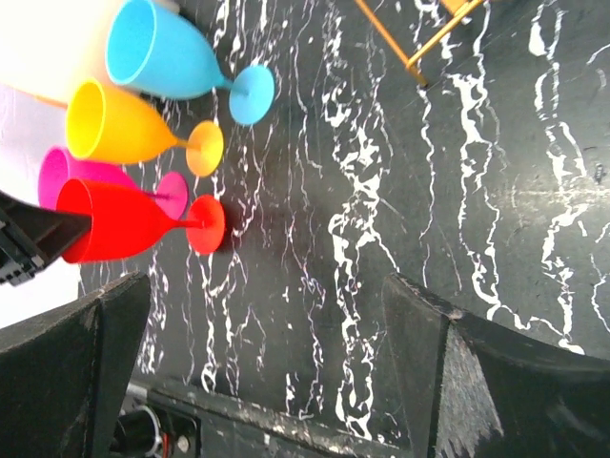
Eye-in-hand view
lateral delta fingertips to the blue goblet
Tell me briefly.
10.1 cm to the left, more or less.

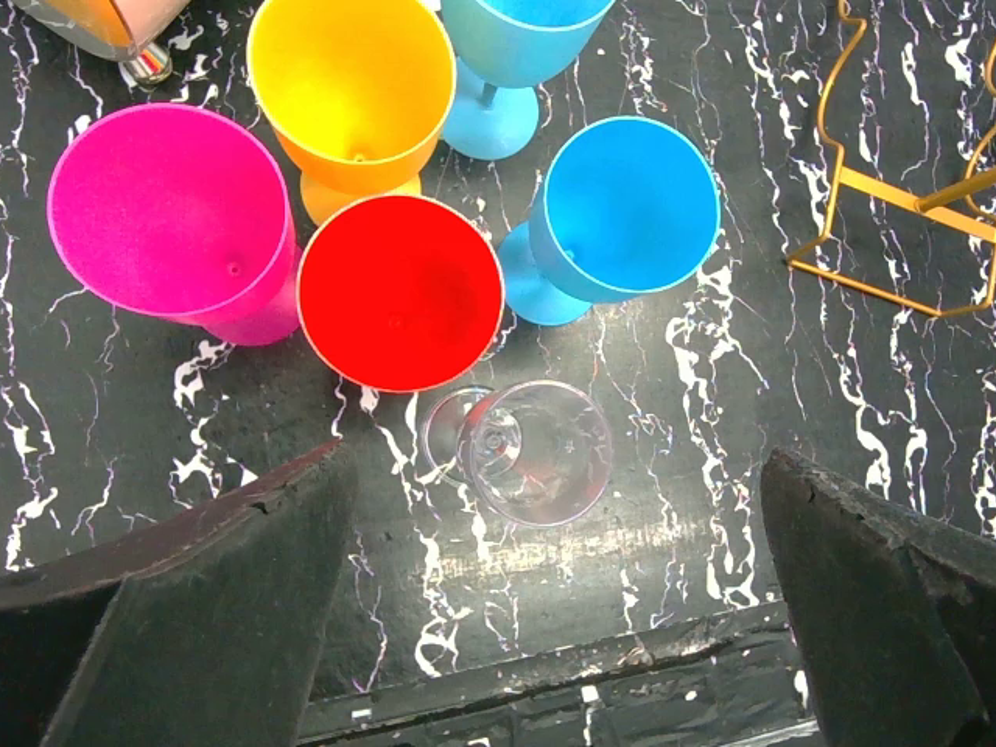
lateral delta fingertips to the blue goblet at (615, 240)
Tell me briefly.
3.0 cm to the right, more or less.

